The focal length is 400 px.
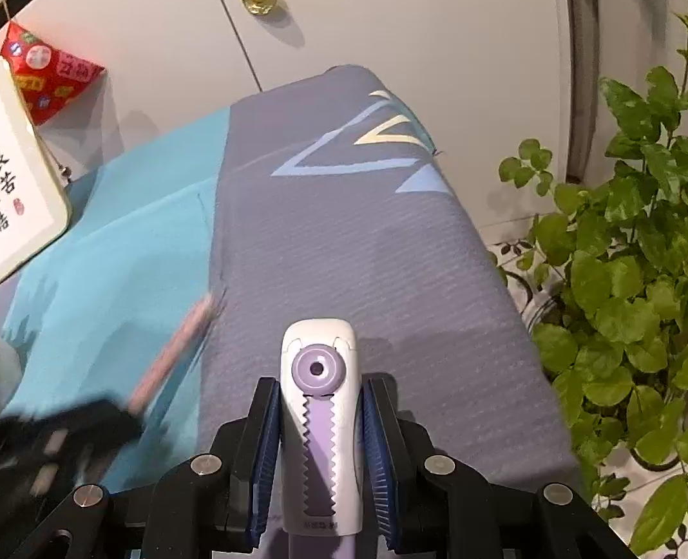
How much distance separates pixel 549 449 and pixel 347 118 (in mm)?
291

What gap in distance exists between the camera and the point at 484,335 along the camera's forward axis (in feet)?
0.529

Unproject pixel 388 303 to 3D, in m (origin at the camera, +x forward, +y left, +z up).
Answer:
(0.187, -0.021, -0.011)

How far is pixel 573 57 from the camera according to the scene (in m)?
0.539

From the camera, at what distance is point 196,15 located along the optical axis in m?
0.476

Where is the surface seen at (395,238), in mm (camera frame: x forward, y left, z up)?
(214, -28, 22)

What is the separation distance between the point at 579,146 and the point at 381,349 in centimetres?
75.5

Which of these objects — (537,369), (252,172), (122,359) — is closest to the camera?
(537,369)

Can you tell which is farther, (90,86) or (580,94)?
(580,94)

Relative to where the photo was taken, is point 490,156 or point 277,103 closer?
point 277,103

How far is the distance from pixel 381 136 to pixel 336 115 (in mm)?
68

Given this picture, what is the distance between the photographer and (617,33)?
1.502ft

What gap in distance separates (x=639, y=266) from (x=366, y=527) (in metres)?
0.351

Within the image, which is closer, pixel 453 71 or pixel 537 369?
pixel 537 369

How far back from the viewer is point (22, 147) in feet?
1.012

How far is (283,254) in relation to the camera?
0.230 m

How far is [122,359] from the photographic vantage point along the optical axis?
0.208 metres

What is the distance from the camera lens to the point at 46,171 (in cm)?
32.5

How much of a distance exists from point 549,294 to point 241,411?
1.516 feet

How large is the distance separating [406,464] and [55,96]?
0.701 meters

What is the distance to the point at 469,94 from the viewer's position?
0.600 metres

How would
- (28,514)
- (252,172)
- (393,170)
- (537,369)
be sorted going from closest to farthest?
(28,514), (537,369), (393,170), (252,172)

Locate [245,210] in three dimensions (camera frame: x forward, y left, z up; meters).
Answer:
(0.270, 0.069, 0.048)
